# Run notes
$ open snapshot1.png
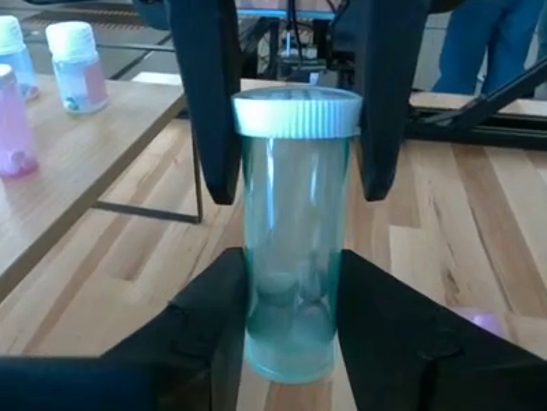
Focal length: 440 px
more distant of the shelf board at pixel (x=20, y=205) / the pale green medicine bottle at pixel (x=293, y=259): the shelf board
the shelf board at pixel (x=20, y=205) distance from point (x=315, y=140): 20.7 cm
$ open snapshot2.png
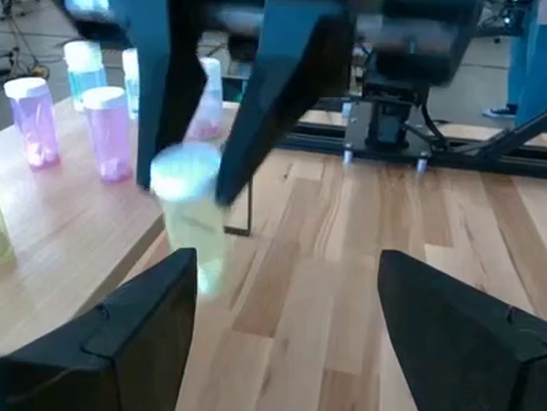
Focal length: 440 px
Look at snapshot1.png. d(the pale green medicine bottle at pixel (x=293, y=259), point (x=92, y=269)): 35.2 cm
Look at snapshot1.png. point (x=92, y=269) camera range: 39.7 cm
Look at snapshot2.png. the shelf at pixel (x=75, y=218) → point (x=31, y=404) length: 24.7 cm
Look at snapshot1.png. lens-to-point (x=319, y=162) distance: 8.7 cm
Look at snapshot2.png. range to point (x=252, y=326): 38.5 cm
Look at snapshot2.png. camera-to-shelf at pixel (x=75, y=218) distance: 26.4 cm
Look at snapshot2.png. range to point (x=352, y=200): 56.9 cm
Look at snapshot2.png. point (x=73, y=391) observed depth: 4.6 cm
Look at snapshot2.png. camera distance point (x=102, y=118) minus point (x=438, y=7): 12.0 cm
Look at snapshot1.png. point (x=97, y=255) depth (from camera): 41.3 cm
